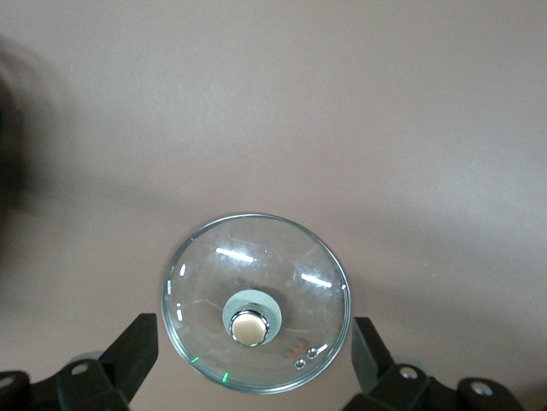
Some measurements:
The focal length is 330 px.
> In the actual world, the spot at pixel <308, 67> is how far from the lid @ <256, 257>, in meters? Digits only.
0.234
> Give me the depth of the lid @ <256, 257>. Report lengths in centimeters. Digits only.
41.3
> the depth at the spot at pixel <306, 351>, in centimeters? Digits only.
42.4
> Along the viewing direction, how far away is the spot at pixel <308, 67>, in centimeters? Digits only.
38.1
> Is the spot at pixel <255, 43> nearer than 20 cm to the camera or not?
no
